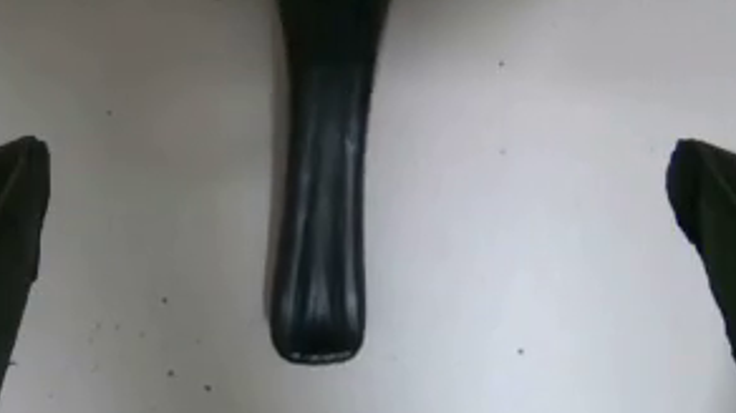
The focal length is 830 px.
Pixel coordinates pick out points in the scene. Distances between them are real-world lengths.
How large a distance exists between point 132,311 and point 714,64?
14.7cm

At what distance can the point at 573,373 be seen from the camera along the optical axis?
215 millimetres

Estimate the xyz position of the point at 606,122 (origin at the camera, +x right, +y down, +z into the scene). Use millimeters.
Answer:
(54, -19, 193)

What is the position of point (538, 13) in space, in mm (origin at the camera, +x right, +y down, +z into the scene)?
(37, -42, 182)

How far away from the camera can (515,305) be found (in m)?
0.206

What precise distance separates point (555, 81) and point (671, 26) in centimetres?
2.8

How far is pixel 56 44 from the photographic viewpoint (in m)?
0.176

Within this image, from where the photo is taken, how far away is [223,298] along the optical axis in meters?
0.197

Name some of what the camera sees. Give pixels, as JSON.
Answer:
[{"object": "black spoon", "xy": [346, 33]}]

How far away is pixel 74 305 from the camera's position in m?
0.194

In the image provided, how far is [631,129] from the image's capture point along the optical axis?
0.637 ft

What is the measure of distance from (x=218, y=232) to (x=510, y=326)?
0.248ft

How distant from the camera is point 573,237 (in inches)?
7.94

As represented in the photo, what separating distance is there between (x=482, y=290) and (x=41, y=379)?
0.111 metres

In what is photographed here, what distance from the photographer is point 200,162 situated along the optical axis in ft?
0.618
